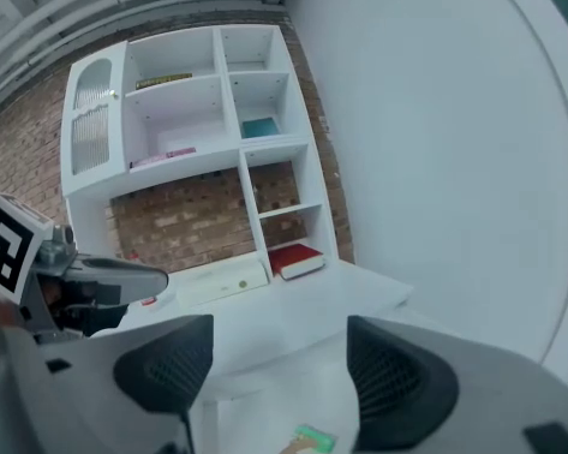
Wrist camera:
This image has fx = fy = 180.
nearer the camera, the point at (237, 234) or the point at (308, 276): The point at (308, 276)
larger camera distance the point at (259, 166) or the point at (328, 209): The point at (259, 166)
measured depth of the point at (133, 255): 749 millimetres
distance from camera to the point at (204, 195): 847 millimetres
